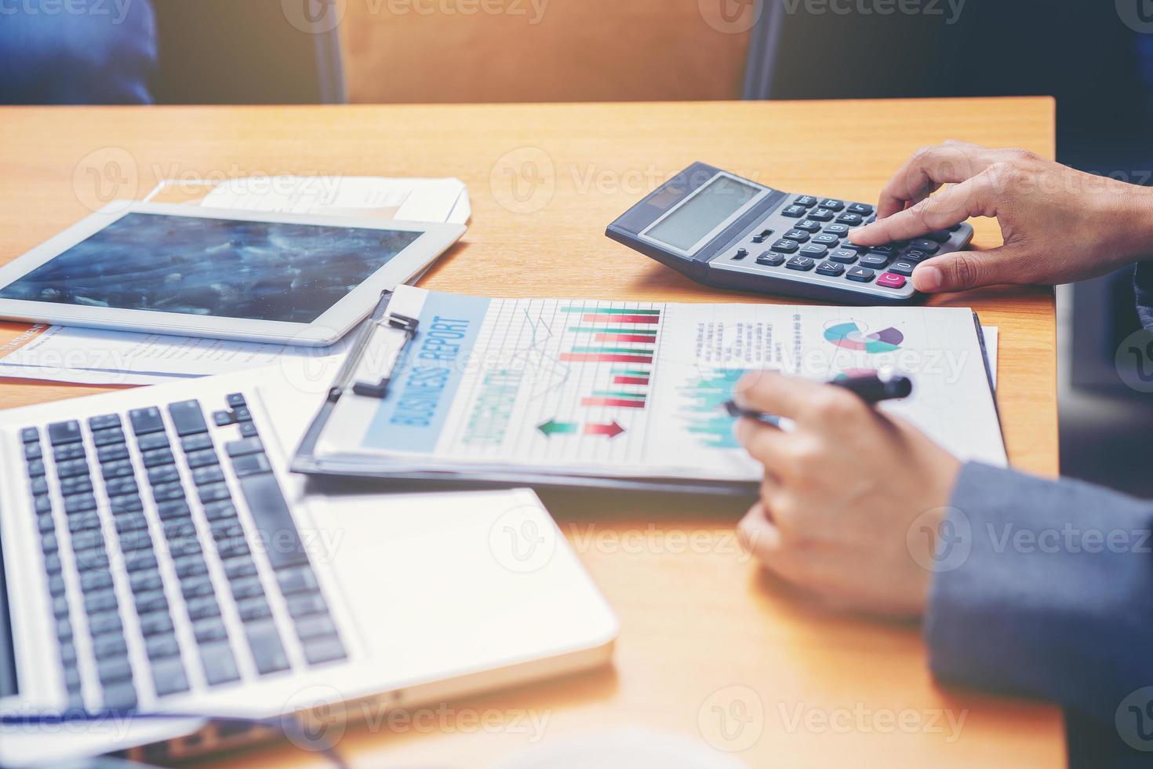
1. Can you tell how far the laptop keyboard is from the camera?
roughly 0.517 metres
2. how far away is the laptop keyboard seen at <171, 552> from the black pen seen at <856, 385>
roughly 0.270 metres
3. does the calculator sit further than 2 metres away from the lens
no
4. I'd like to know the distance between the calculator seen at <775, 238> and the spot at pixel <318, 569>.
roughly 0.365 metres
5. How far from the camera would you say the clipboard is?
roughly 0.560 metres
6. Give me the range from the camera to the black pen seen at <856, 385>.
roughly 0.524 metres
